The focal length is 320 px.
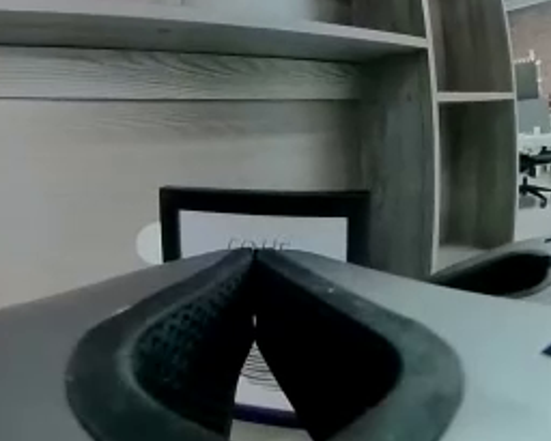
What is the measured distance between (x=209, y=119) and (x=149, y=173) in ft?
0.315

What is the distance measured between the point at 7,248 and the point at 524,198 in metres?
3.825

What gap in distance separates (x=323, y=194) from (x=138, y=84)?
0.235 meters

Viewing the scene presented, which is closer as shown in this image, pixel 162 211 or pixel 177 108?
pixel 162 211

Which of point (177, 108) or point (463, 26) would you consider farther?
point (463, 26)

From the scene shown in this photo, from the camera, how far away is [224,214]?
0.249m

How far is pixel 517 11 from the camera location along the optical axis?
14.016 feet

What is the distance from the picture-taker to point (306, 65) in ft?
1.314

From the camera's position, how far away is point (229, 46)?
0.305 m

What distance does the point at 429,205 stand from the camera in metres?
0.403

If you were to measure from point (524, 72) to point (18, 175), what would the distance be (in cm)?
308.2

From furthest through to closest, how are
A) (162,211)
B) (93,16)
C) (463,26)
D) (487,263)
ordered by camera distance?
(463,26), (162,211), (487,263), (93,16)

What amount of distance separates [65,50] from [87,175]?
0.455 feet

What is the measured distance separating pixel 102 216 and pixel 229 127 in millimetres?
183

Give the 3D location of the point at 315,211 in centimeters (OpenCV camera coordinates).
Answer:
(2.8, -0.6, 23.6)

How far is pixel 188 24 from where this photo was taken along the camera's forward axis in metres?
0.219

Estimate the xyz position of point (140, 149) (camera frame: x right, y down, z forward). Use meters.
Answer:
(-0.152, -0.073, 0.346)

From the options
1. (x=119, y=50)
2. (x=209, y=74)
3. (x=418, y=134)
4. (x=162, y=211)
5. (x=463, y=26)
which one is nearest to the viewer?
(x=162, y=211)

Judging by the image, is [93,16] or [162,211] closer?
[93,16]

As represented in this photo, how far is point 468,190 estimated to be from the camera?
0.615 metres

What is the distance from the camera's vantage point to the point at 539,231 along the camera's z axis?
2344 millimetres

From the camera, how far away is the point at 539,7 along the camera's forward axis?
12.901 feet

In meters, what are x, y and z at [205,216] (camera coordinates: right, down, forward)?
(-0.053, -0.002, 0.253)
